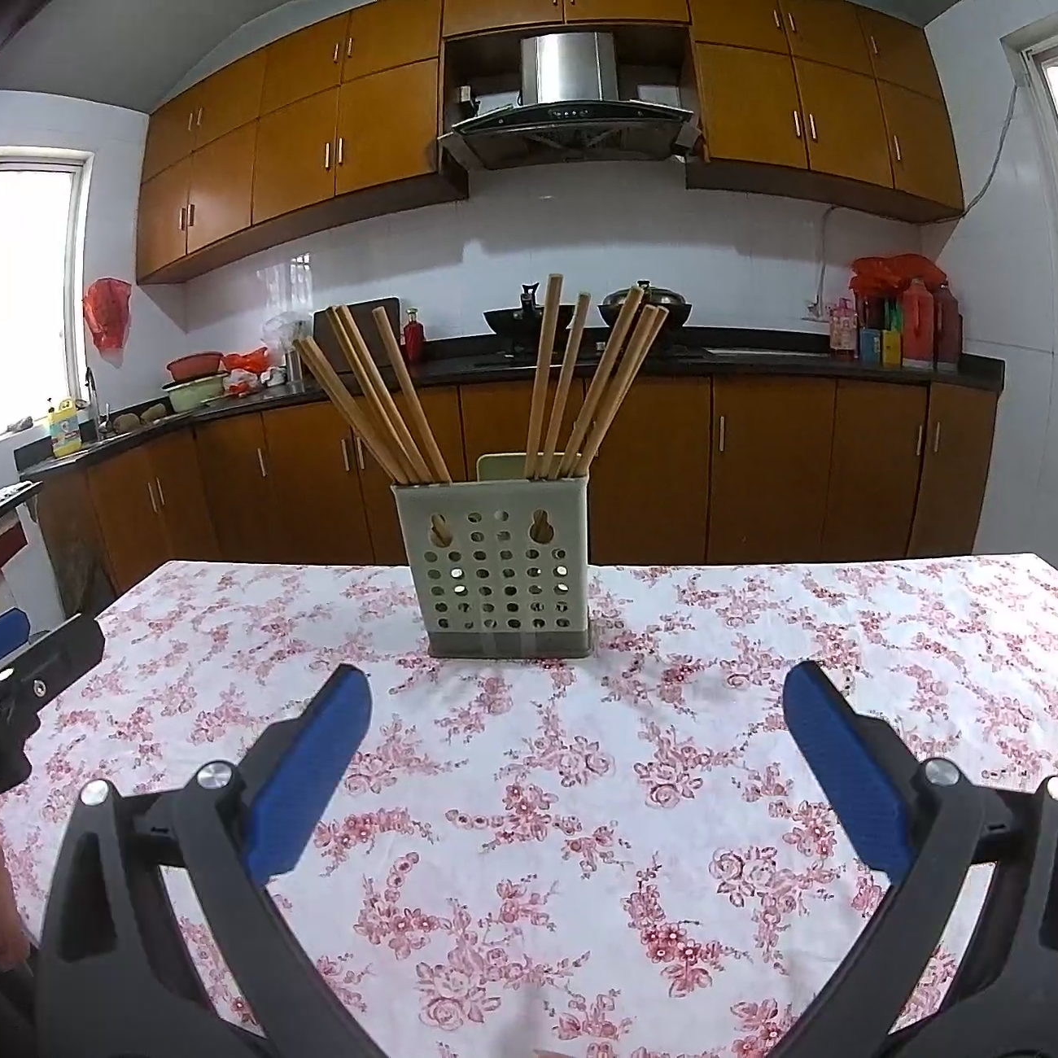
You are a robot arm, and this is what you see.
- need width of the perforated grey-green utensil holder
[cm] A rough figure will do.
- roughly 13 cm
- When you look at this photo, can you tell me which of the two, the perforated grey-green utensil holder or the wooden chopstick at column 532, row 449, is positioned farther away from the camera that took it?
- the perforated grey-green utensil holder
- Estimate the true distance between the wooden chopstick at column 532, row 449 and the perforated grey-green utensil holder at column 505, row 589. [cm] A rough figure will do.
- roughly 11 cm
